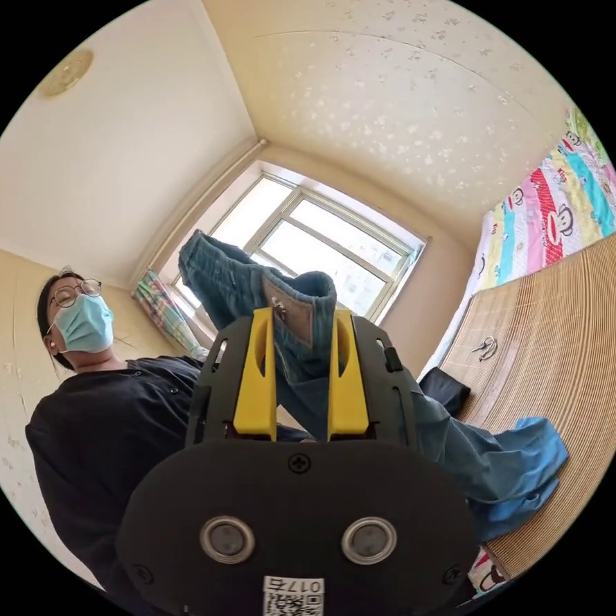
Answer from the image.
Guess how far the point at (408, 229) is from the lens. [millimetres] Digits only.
1598
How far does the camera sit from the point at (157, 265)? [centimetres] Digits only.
179.1
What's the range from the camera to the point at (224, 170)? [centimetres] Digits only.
189.5
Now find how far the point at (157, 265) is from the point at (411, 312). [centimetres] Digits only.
264.0
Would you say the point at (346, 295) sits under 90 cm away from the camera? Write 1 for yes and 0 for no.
0
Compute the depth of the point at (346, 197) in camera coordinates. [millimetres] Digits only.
1786
